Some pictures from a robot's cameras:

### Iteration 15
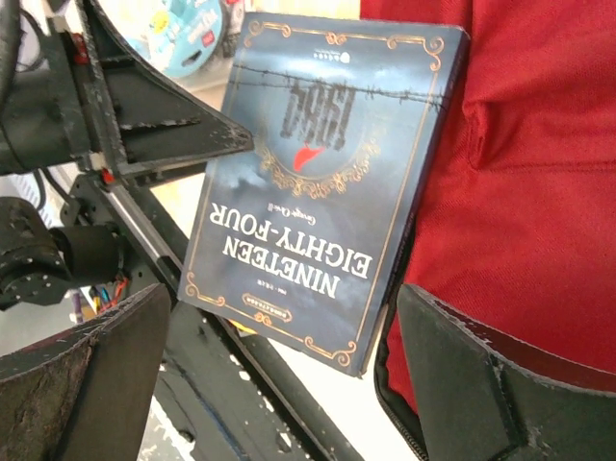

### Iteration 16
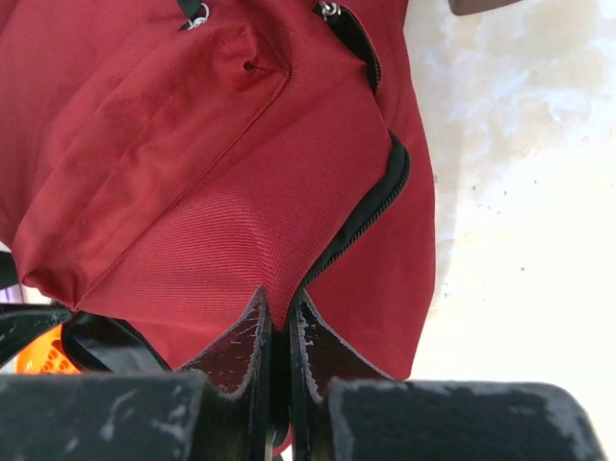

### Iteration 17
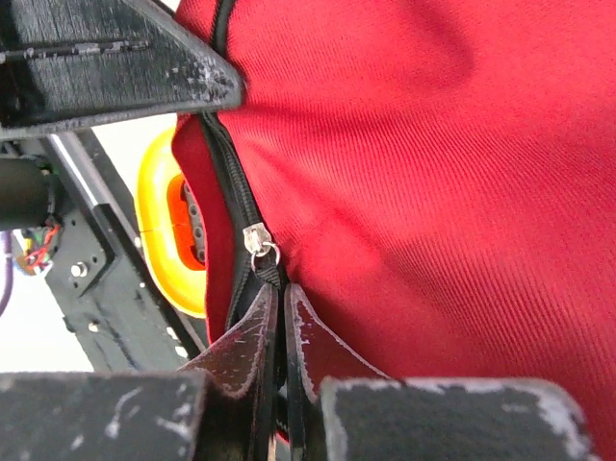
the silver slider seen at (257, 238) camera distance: 6 inches
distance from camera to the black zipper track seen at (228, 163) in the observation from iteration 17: 6 inches
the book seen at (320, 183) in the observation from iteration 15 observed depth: 10 inches
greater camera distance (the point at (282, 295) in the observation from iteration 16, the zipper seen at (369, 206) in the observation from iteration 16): the zipper seen at (369, 206) in the observation from iteration 16
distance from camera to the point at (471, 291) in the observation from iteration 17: 5 inches
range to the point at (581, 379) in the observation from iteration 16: 11 inches
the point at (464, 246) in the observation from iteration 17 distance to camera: 5 inches
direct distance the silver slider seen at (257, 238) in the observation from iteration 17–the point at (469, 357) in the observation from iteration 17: 3 inches
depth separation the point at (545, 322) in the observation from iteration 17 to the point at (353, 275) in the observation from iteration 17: 1 inch
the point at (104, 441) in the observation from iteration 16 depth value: 1 inch
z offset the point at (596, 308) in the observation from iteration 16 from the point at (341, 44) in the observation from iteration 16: 3 inches
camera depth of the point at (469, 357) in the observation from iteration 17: 5 inches
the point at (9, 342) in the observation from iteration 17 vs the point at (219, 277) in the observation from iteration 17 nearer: the point at (219, 277) in the observation from iteration 17
